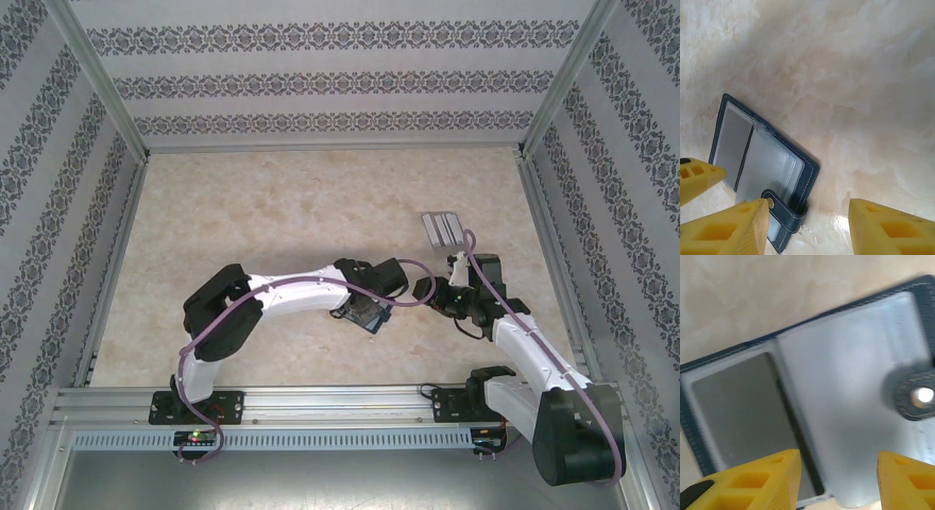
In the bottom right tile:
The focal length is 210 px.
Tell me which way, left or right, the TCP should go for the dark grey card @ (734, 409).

left

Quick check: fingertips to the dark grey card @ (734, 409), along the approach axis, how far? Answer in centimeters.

3.2 cm

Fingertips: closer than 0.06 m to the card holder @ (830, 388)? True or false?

true

